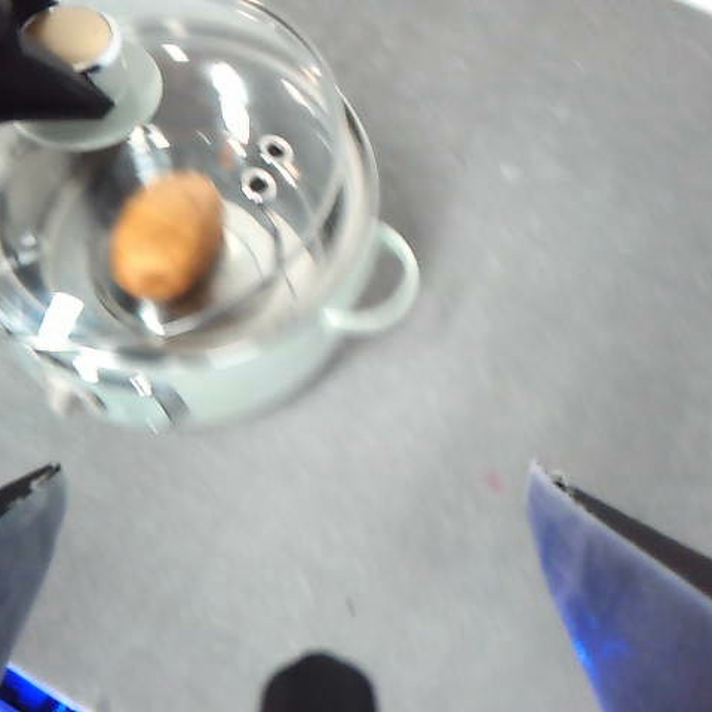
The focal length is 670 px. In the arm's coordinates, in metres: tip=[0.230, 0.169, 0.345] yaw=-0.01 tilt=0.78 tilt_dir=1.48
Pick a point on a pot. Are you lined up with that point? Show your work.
Pot: pixel (328, 334)
Spot straight below the gripper: (263, 593)
Gap right in the picture ≈ 0.032 m
Gap up in the picture ≈ 0.145 m
Picture right, in the arm's axes = (cos(yaw), sin(yaw)) = (cos(-0.01), sin(-0.01)) = (1.000, -0.010)
Picture up, in the arm's axes = (-sin(yaw), cos(yaw)) = (0.010, 1.000)
Move = gap right × picture right + gap up × picture up = 0.032 × (1.000, -0.010) + 0.145 × (0.010, 1.000) = (0.033, 0.145) m
New position = tip + move = (0.230, 0.169) + (0.033, 0.145) = (0.263, 0.314) m
Length of the move = √(0.033² + 0.145²) = 0.149 m
Lined up (within 0.02 m)? 0.149 ≥ 0.02, so no
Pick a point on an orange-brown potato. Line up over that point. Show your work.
Orange-brown potato: pixel (166, 236)
Spot straight below the gripper: (263, 593)
Gap right in the picture ≈ -0.070 m
Gap up in the picture ≈ 0.198 m
Picture right, in the arm's axes = (cos(yaw), sin(yaw)) = (cos(-0.01), sin(-0.01)) = (1.000, -0.010)
Picture up, in the arm's axes = (-sin(yaw), cos(yaw)) = (0.010, 1.000)
Move = gap right × picture right + gap up × picture up = -0.070 × (1.000, -0.010) + 0.198 × (0.010, 1.000) = (-0.068, 0.199) m
New position = tip + move = (0.230, 0.169) + (-0.068, 0.199) = (0.162, 0.368) m
Length of the move = √((-0.068)² + 0.199²) = 0.210 m
Lined up to begin with (within 0.02 m)? 0.210 ≥ 0.02, so no
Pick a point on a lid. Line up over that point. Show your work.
Lid: pixel (298, 104)
Spot straight below the gripper: (263, 593)
Gap right in the picture ≈ 0.008 m
Gap up in the picture ≈ 0.287 m
Picture right, in the arm's axes = (cos(yaw), sin(yaw)) = (cos(-0.01), sin(-0.01)) = (1.000, -0.010)
Picture up, in the arm's axes = (-sin(yaw), cos(yaw)) = (0.010, 1.000)
Move = gap right × picture right + gap up × picture up = 0.008 × (1.000, -0.010) + 0.287 × (0.010, 1.000) = (0.011, 0.287) m
New position = tip + move = (0.230, 0.169) + (0.011, 0.287) = (0.241, 0.456) m
Length of the move = √(0.011² + 0.287²) = 0.287 m
Lined up to begin with (within 0.02 m)? 0.287 ≥ 0.02, so no
